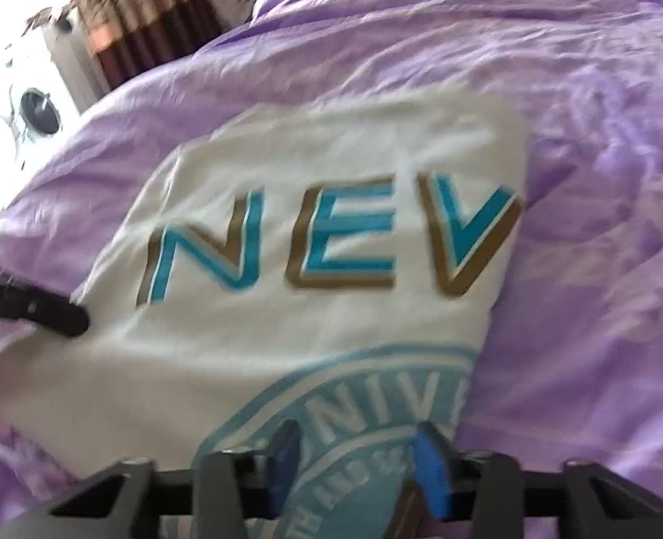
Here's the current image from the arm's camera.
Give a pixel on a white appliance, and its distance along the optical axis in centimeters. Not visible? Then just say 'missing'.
x=35, y=107, 175cm

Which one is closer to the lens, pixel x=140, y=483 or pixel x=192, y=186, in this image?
pixel x=140, y=483

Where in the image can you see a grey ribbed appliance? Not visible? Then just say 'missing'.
missing

